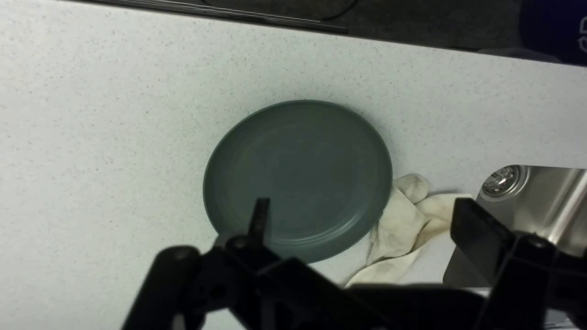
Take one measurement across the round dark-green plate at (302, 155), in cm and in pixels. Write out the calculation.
Physical span ≈ 24.5 cm
Edge pixels: (217, 145), (383, 208)
Span in pixels = √((383 − 217)² + (208 − 145)²) = 178 px
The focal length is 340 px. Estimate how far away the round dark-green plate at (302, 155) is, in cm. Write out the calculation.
Distance from the camera = focal length × physical span / span in pixels = 340 × 24.5 / 178 = 46.8 cm
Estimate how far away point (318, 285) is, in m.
0.088
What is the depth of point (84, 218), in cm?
45.8
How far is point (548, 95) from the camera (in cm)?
46.8
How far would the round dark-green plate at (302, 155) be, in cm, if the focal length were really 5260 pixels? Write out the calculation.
Distance from the camera = focal length × physical span / span in pixels = 5260 × 24.5 / 178 = 724.0 cm
